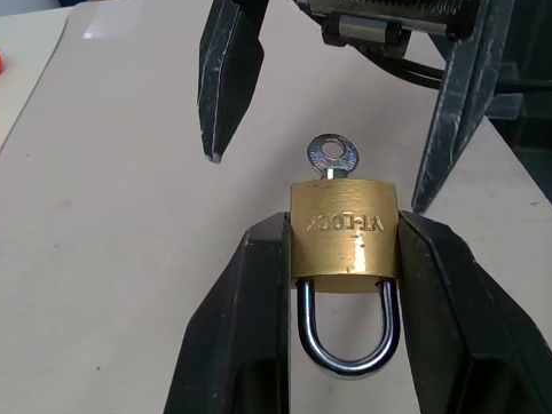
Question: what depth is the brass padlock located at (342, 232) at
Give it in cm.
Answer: Approx. 9.7 cm.

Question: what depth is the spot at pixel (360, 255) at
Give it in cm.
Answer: Approx. 9.4 cm.

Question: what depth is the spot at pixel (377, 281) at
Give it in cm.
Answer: Approx. 9.8 cm.

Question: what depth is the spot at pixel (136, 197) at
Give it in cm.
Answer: Approx. 31.8 cm.

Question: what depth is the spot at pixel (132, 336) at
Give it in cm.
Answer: Approx. 24.0 cm.

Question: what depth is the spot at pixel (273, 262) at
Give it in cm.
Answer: Approx. 7.9 cm.

